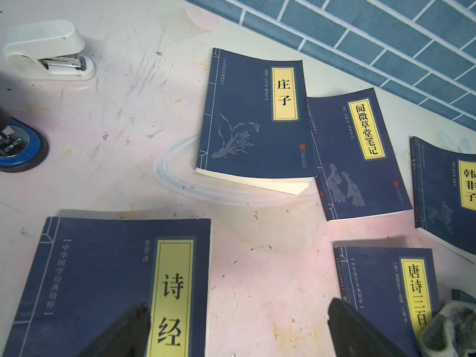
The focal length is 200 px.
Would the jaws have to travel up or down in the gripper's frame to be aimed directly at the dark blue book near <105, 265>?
You'd move down.

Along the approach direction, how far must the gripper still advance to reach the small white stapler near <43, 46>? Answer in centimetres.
About 14.9 cm.

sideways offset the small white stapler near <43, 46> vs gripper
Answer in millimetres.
My estimate is 171 mm left.

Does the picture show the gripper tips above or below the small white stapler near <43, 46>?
In the picture, the gripper tips are below the small white stapler near <43, 46>.

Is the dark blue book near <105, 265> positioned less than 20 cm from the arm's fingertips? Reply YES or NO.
YES

